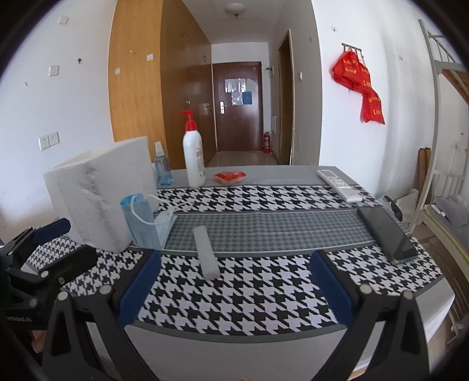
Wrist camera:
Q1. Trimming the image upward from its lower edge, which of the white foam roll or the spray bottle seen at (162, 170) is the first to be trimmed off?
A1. the white foam roll

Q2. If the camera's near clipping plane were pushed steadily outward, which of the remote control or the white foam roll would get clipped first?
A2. the white foam roll

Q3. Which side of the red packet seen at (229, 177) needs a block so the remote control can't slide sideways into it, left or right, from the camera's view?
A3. right

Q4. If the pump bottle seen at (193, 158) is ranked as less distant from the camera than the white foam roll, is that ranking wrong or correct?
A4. wrong

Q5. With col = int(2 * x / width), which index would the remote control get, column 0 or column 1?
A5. column 1

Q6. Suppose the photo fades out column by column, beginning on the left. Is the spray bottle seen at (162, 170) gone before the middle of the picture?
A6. yes

